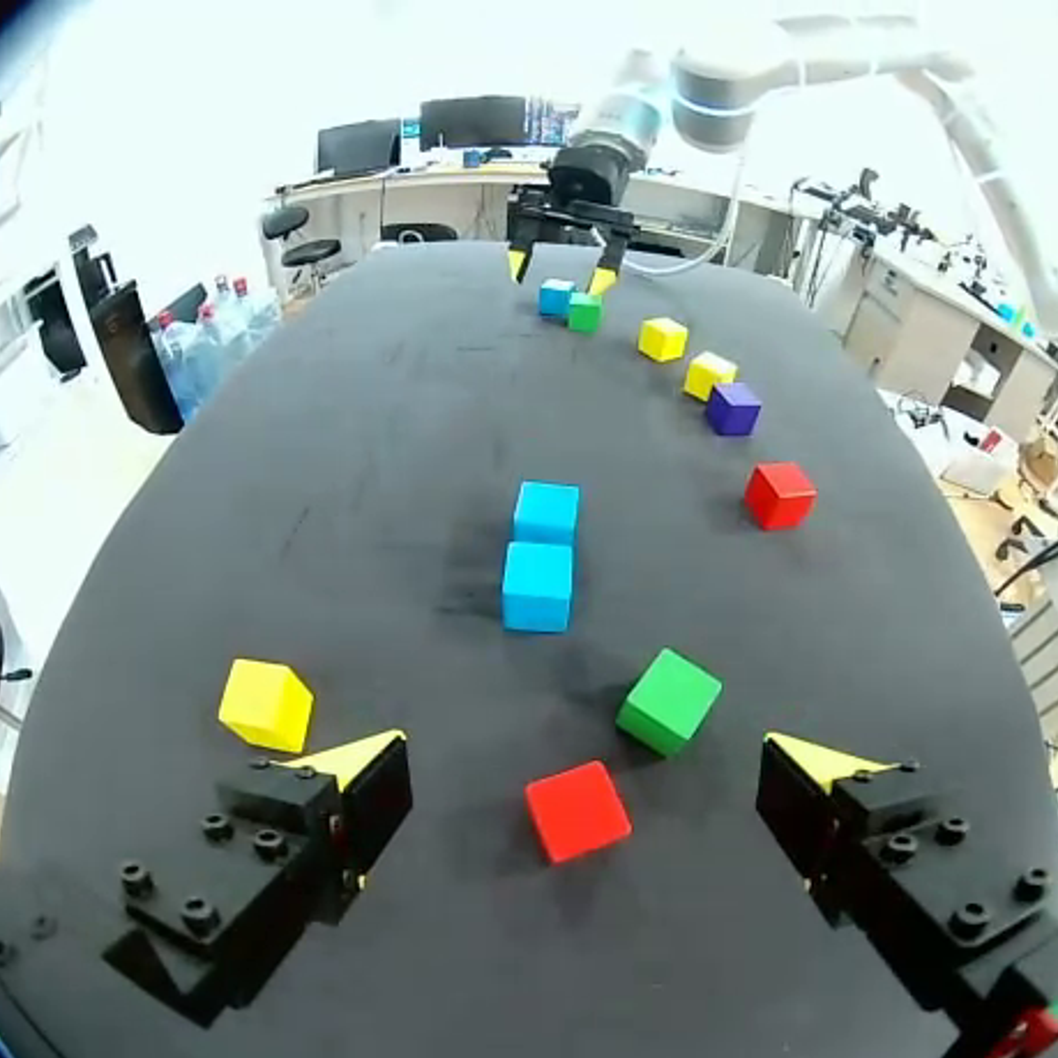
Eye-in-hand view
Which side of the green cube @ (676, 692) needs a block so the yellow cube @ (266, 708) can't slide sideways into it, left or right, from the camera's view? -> left
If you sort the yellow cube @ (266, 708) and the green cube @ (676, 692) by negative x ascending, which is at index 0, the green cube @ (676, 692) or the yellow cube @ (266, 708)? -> the green cube
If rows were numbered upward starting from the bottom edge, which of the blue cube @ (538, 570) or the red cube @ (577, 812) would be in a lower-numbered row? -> the red cube
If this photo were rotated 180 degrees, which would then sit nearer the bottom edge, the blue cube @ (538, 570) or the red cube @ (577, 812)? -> the blue cube
